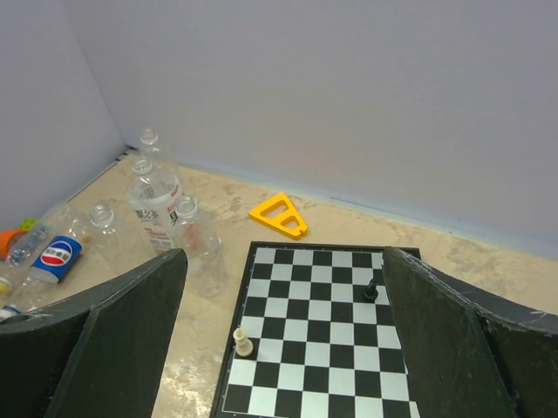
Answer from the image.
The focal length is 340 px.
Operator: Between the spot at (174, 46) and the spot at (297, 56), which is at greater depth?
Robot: The spot at (174, 46)
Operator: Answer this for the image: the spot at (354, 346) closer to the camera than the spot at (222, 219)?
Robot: Yes
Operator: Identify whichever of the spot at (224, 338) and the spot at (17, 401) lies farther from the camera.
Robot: The spot at (224, 338)
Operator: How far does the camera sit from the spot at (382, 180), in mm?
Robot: Roughly 701 mm
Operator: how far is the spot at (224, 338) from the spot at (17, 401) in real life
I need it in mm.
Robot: Roughly 526 mm
